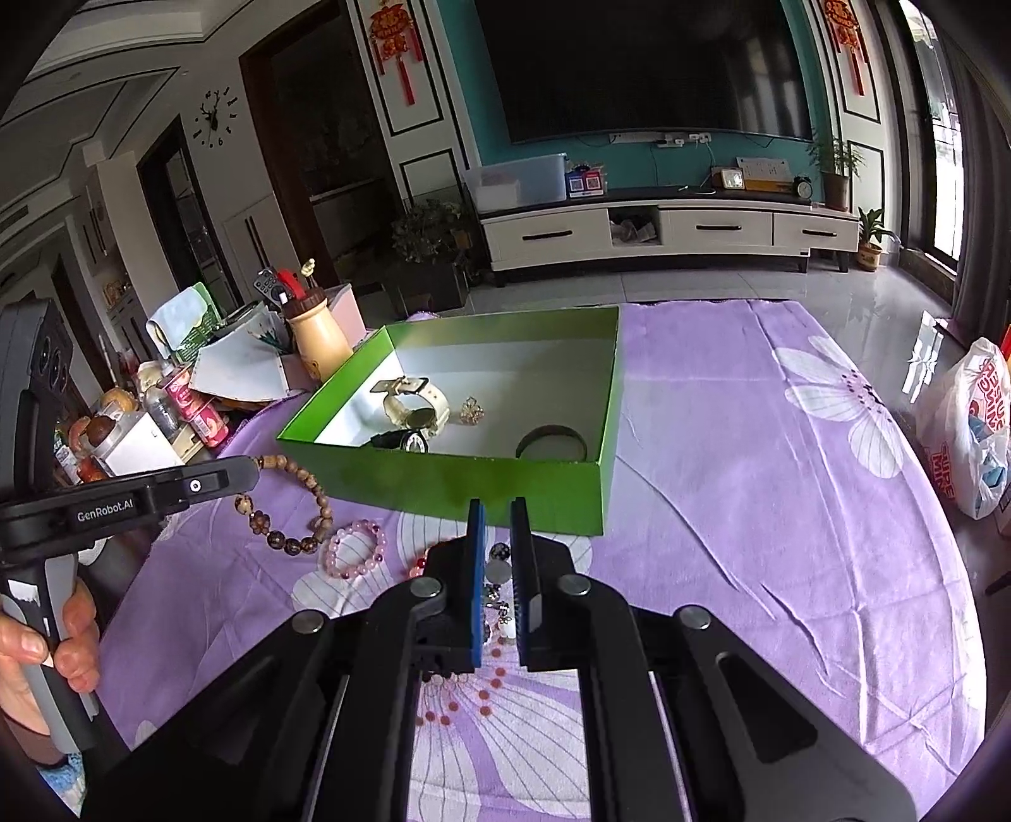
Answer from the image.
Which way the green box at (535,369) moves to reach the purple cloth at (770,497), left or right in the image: right.
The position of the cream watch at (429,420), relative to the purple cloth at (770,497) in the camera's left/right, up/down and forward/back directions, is 11 in left, 2 in up and 5 in forward.
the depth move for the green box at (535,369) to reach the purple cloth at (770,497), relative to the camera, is closer
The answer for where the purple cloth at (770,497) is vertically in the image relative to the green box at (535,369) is down.
